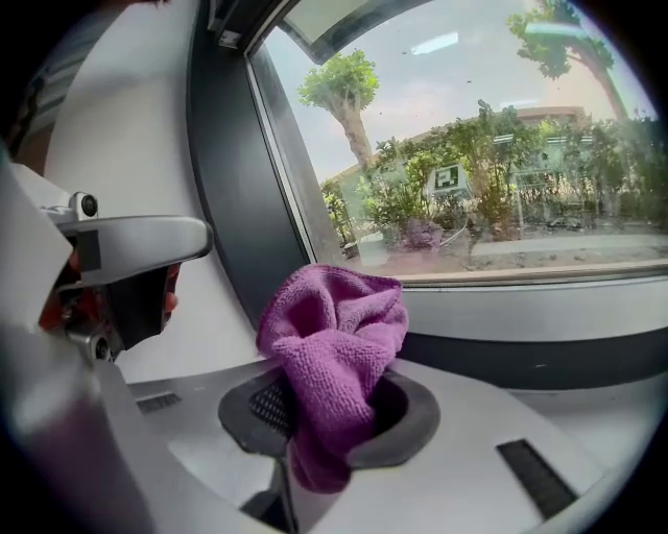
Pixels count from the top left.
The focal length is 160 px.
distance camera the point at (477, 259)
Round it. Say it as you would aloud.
thirteen centimetres
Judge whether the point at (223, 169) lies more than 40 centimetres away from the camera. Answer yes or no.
no
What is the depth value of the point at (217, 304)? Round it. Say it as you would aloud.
nineteen centimetres
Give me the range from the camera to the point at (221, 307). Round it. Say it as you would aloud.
nineteen centimetres
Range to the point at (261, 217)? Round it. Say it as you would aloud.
twenty centimetres
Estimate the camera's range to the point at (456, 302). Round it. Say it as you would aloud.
twelve centimetres
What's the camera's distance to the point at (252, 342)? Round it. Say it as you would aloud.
twenty-one centimetres
